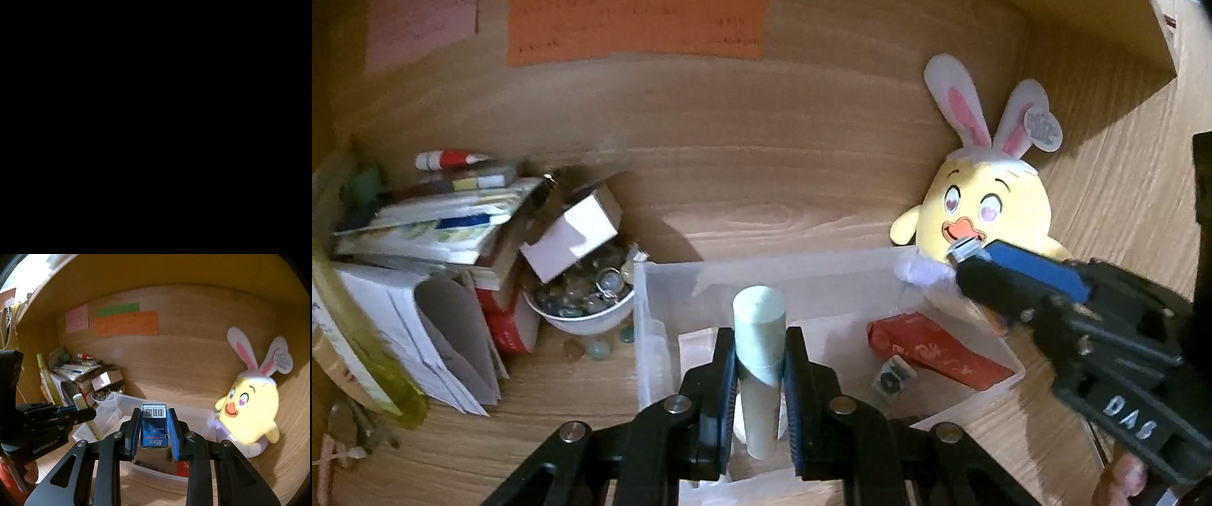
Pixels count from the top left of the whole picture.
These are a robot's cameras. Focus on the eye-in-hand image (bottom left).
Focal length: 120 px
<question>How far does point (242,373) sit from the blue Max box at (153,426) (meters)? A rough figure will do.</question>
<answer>about 0.23m</answer>
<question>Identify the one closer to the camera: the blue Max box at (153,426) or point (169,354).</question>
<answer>the blue Max box at (153,426)</answer>
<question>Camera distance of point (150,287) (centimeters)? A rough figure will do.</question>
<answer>about 22cm</answer>
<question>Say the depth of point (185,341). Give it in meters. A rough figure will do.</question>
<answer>about 0.27m</answer>
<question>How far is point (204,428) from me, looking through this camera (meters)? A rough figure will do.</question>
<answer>about 0.27m</answer>
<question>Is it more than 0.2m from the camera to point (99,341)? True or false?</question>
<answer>true</answer>
